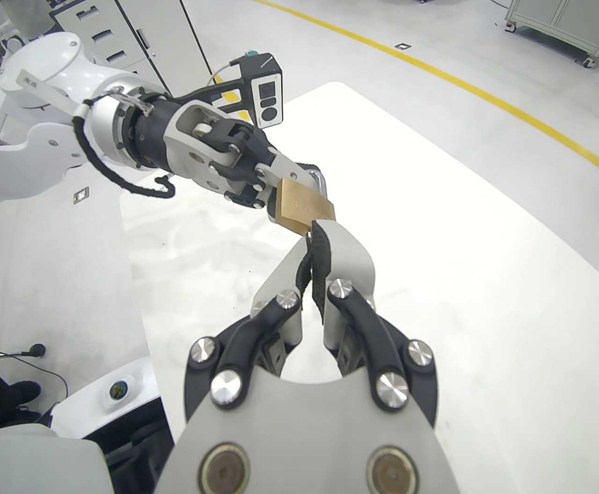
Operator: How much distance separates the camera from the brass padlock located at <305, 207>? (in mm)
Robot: Around 172 mm.
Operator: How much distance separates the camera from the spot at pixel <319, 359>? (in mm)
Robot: Around 281 mm.
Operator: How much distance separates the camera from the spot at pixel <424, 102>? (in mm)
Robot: Around 1624 mm.
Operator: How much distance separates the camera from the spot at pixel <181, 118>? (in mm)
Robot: Around 153 mm.
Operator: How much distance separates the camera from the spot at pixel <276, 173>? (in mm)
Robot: Around 166 mm.
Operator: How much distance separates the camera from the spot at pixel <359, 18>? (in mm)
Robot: Around 2587 mm.
